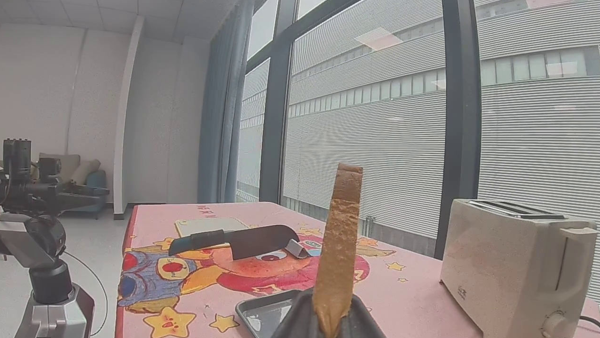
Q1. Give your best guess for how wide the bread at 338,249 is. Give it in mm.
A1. 12 millimetres, roughly.

